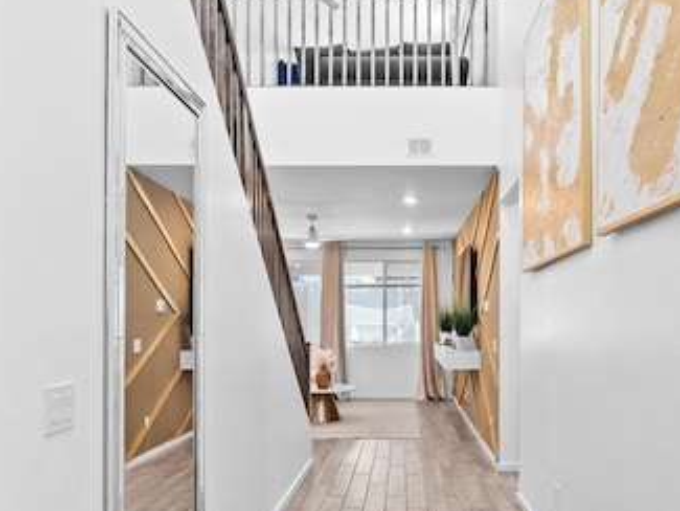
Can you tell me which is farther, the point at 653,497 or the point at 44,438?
the point at 653,497

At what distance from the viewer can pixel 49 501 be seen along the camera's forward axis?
4.95ft

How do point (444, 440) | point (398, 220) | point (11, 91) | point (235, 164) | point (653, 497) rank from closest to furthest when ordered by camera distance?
point (11, 91), point (653, 497), point (235, 164), point (444, 440), point (398, 220)

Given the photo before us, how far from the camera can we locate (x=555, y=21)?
3.17 metres

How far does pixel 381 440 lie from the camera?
21.6 ft

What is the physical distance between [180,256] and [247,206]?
3.73 ft

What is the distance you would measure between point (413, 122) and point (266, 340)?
99.3 inches

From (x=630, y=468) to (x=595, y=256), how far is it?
0.86m

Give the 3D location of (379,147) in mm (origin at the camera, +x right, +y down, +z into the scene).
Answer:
(352, -877, 5469)

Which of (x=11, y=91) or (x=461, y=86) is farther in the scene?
(x=461, y=86)

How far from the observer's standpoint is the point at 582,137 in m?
2.61

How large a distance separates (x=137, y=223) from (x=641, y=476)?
177cm

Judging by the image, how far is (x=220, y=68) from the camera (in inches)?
124

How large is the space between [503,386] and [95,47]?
422 cm

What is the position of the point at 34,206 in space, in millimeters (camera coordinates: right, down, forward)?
(-666, -100, 1522)

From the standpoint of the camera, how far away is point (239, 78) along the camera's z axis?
3.52 m

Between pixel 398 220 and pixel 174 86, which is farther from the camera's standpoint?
pixel 398 220

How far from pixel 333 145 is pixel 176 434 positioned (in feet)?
11.9

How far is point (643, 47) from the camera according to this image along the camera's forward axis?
1.94 meters

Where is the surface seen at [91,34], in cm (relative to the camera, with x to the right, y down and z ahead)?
(-64, -57, 183)

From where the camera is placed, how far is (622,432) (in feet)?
6.92

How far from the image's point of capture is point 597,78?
8.05 ft

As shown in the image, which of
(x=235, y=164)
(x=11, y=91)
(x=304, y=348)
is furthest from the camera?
(x=304, y=348)
